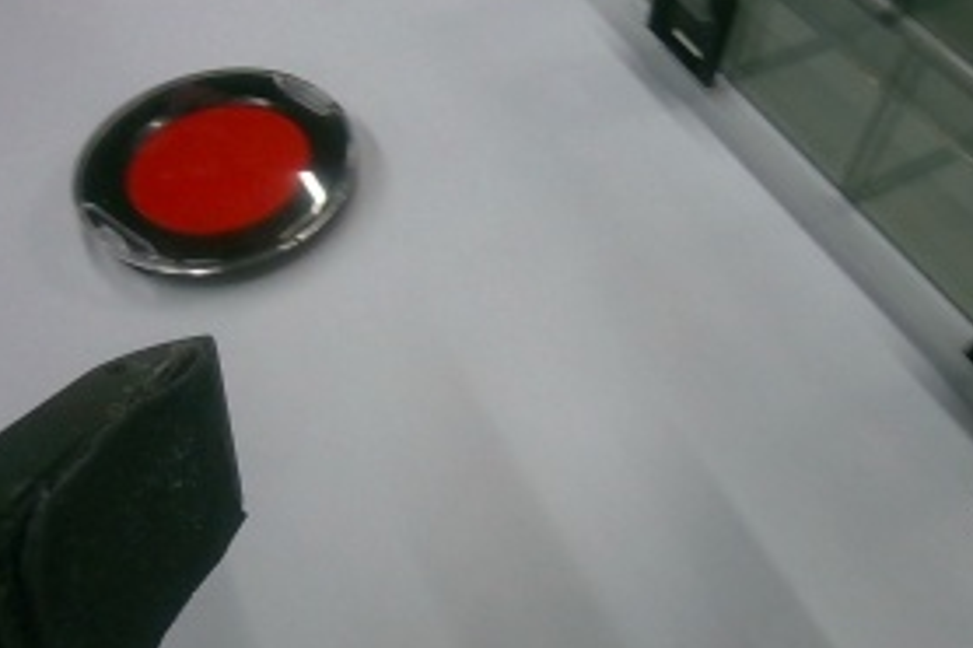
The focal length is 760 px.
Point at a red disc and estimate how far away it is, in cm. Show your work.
Position in the image: (218, 162)
Opposite edges: (127, 171), (299, 171)
Size in pixels = 299 − 127 = 172 px
Physical size ≈ 3.8 cm
Depth = focal length × physical size / size in pixels = 760 × 3.8 / 172 = 16.8 cm
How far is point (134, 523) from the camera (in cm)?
7.0
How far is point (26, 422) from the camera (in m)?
0.07
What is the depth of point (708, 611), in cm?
13.0
